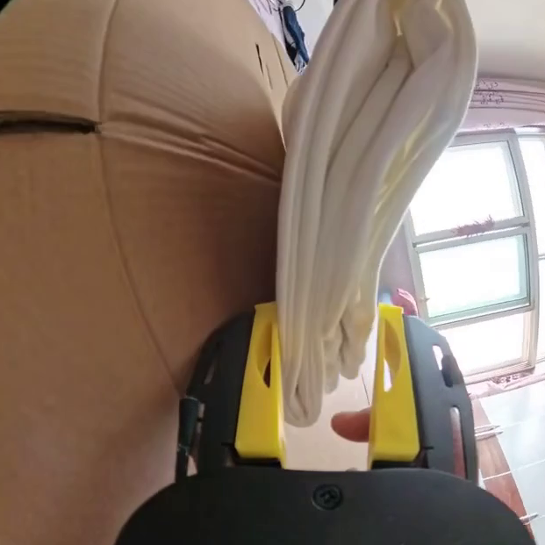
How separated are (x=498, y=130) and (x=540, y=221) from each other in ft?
4.566

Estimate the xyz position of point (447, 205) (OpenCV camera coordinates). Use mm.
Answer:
(2235, -971, 2684)

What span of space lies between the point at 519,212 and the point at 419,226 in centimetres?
152.5

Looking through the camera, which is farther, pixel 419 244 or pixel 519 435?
pixel 419 244

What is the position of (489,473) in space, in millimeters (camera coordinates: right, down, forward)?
(1950, 1867, 1177)

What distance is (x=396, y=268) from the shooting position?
2805mm

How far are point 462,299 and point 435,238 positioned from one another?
966mm

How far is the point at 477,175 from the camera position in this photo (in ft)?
7.972

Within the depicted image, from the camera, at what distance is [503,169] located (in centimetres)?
222.6

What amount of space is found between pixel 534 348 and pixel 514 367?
0.441 metres

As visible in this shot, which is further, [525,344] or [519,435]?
[525,344]

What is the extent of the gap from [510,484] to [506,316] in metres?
2.309

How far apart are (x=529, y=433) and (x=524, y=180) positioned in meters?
3.199

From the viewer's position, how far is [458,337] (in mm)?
2750

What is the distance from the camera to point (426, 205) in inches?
110.59

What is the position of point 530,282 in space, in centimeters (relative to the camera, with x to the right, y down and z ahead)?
(348.5, -1.5, 216.5)

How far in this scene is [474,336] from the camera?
2653 mm

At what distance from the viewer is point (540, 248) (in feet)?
6.831

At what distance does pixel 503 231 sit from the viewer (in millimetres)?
2335

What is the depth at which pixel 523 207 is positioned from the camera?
82.98 inches
